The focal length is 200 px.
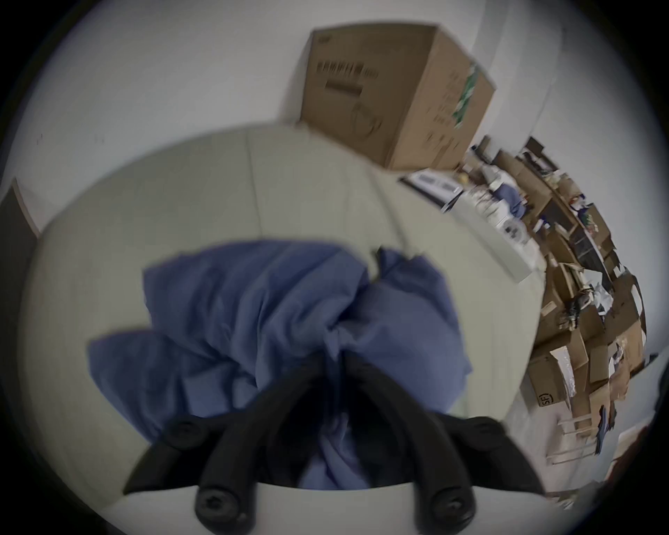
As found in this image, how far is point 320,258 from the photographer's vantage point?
9.43 inches

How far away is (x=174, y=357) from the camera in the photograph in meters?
0.162

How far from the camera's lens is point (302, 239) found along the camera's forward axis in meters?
0.305

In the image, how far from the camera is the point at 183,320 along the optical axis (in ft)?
0.579

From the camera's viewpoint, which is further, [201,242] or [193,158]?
[193,158]

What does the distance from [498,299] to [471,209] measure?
24.0 centimetres

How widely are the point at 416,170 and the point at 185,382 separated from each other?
2.553ft

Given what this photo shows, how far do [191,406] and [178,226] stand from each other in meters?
0.289

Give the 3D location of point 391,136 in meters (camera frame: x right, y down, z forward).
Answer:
(0.161, -0.374, 0.466)

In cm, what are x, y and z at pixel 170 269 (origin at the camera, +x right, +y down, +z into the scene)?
(-22.3, 0.1, 20.9)

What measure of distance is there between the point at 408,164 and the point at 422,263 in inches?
17.56

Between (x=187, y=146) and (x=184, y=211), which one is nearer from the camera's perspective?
(x=184, y=211)

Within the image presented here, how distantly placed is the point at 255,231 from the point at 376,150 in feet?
1.512

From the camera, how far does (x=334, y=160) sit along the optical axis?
1.676 ft

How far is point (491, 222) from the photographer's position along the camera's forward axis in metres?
0.387

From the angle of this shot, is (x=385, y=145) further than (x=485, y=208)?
Yes

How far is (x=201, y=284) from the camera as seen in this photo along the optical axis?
201 millimetres

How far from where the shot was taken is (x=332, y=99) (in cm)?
56.8

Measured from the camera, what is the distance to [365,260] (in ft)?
0.992

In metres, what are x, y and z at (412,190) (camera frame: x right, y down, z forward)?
(0.214, -0.215, 0.493)

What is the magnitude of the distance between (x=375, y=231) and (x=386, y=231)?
0.079 ft

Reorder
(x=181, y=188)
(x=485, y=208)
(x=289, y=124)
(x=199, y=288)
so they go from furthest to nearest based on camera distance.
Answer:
(x=289, y=124) → (x=485, y=208) → (x=181, y=188) → (x=199, y=288)

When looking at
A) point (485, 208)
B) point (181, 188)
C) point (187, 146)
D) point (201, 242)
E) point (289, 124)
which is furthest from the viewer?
point (289, 124)
